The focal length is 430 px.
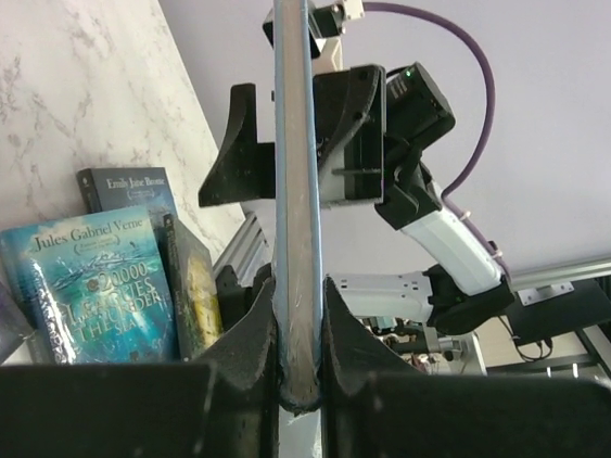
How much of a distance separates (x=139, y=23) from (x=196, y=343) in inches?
19.88

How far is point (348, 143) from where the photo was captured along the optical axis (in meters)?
0.305

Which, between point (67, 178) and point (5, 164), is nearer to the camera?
point (5, 164)

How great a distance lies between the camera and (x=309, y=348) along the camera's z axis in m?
0.104

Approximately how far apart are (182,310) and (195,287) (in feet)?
0.195

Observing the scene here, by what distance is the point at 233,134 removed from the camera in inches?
13.76

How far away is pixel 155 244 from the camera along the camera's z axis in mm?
489

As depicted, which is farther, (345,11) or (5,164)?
(5,164)

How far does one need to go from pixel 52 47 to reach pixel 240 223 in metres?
0.460

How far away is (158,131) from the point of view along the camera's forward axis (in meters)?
0.648

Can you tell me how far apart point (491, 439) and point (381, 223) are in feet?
2.930

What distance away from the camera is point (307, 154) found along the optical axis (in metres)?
0.126

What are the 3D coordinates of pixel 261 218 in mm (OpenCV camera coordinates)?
(-100, -23, 952)

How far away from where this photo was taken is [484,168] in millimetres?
816

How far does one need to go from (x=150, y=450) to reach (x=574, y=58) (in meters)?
0.880

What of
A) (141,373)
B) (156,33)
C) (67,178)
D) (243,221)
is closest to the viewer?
(141,373)

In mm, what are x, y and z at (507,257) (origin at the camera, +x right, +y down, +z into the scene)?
(422, 60, 886)

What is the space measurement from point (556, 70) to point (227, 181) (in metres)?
0.668

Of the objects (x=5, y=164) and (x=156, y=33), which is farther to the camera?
(x=156, y=33)

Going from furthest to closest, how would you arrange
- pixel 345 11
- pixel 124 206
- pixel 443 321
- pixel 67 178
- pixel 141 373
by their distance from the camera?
1. pixel 443 321
2. pixel 124 206
3. pixel 67 178
4. pixel 345 11
5. pixel 141 373

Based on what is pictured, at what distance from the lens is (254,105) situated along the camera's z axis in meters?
0.366

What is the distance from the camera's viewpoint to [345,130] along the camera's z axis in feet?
0.958

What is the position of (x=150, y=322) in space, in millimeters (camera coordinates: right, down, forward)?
(-168, 101, 459)
